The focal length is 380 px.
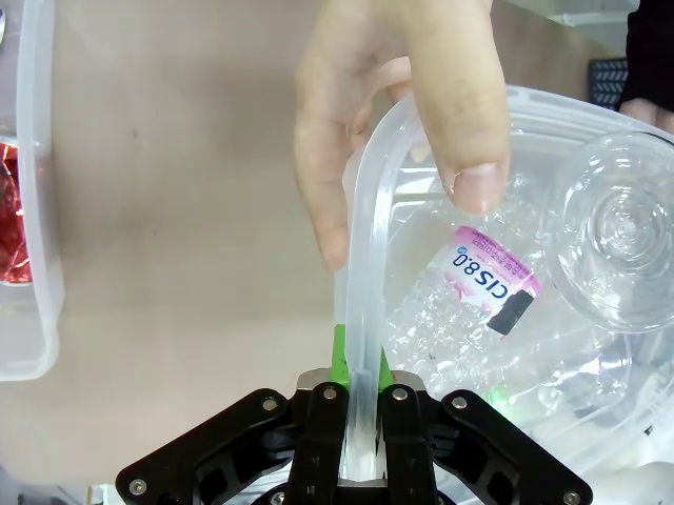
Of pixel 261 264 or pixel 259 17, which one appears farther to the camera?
pixel 261 264

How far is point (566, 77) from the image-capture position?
0.420m

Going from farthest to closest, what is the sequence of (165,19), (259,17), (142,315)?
1. (142,315)
2. (259,17)
3. (165,19)

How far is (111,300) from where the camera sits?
0.327m

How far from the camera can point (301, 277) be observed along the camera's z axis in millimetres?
389

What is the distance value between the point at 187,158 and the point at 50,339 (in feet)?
0.628

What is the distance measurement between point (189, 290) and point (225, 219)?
0.080m

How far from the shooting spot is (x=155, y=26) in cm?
26.0

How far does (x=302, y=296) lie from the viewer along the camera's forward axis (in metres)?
0.397

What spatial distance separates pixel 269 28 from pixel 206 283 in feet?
0.809

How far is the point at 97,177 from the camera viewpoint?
0.288m

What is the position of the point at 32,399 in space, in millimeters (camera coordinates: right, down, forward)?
(-359, 167, 323)

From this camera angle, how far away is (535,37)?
38.4 cm

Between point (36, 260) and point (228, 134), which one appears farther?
point (228, 134)

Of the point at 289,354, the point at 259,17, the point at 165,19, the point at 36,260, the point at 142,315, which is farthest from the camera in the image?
the point at 289,354

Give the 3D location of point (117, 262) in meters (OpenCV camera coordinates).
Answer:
(-0.206, 0.004, 0.319)

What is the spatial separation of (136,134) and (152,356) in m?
0.224

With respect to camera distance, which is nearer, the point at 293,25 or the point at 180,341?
the point at 293,25

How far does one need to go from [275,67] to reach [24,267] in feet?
0.914

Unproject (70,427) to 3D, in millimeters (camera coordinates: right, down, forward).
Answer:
(-325, 207, 351)

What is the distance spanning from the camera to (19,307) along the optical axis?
291mm

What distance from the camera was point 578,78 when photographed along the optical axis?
1.407ft

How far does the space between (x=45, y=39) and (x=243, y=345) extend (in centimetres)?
36.9
